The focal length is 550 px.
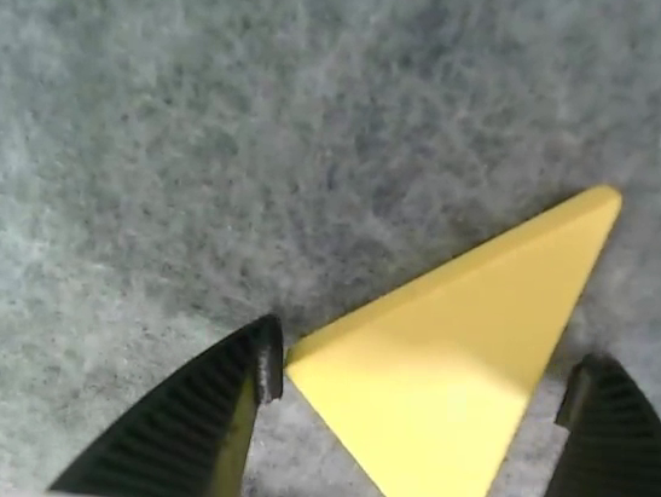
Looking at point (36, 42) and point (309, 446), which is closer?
point (36, 42)

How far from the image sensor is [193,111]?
0.329 ft

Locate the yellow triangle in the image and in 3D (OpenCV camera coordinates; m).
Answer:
(470, 346), at (0.027, 0.019, 0.109)

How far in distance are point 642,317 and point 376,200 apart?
0.055 metres

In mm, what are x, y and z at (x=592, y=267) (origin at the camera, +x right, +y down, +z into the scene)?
(48, 4, 103)

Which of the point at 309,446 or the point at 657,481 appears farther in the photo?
the point at 309,446

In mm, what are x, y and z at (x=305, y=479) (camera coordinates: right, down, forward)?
(-6, 57, 138)

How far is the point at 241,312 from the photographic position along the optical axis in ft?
0.387

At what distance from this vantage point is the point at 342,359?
11.3cm

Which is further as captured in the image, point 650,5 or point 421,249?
point 421,249

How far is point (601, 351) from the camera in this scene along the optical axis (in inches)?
4.38

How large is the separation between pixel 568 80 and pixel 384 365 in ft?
0.203

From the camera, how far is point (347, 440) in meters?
0.120

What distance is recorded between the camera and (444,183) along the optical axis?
100 mm

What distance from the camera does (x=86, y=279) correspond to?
4.67 inches

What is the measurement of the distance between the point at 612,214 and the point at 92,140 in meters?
0.095

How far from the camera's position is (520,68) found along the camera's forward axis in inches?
3.54

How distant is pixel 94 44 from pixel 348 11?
0.151 feet
